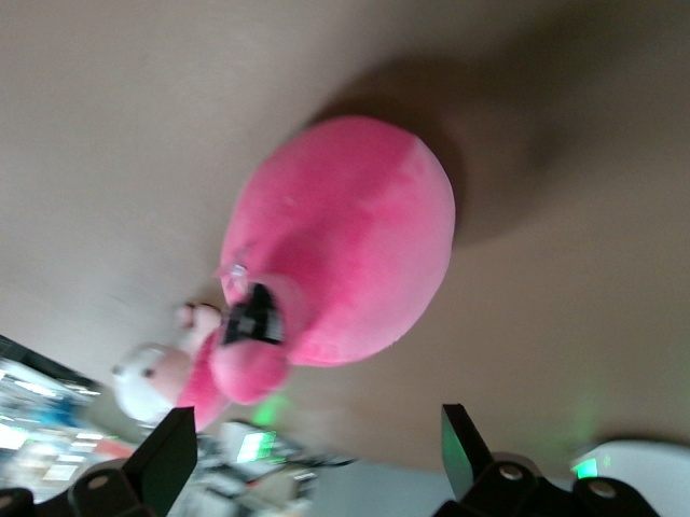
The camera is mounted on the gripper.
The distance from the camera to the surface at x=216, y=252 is 494 mm.
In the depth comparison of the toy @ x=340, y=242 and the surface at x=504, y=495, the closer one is the surface at x=504, y=495.
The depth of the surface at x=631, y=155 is 239 mm.
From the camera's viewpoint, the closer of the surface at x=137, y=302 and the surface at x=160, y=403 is the surface at x=160, y=403.
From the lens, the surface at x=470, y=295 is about 394 mm away.
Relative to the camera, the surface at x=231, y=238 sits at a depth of 257 mm.
